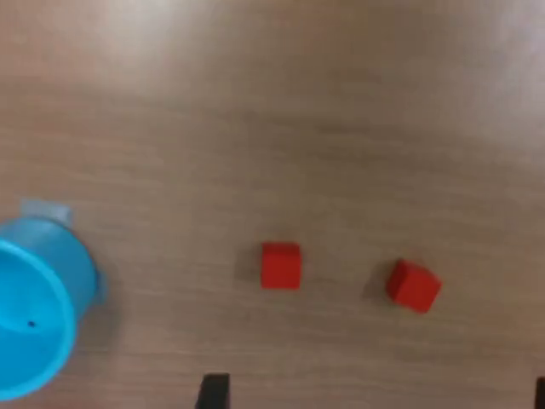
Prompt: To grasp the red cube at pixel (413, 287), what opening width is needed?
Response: ~33 millimetres.

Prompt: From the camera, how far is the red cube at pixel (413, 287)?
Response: ~351 millimetres.

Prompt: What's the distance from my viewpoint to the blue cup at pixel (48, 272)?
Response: ~285 millimetres.

